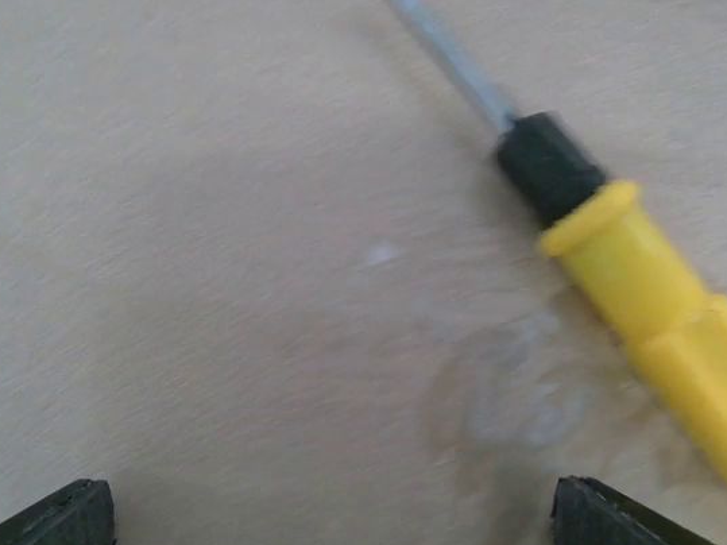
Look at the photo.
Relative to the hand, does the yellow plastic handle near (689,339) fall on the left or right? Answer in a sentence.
That's right.

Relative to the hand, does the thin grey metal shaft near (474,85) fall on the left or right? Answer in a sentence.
That's right.

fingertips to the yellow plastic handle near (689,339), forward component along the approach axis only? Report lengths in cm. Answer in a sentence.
The yellow plastic handle near (689,339) is 0.9 cm ahead.

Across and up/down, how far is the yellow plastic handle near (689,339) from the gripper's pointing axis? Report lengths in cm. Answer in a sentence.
The sideways and vertical offset from the gripper's axis to the yellow plastic handle near (689,339) is 6.1 cm to the right and 3.1 cm up.

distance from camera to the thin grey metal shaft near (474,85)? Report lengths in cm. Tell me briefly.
Close to 11.0 cm.

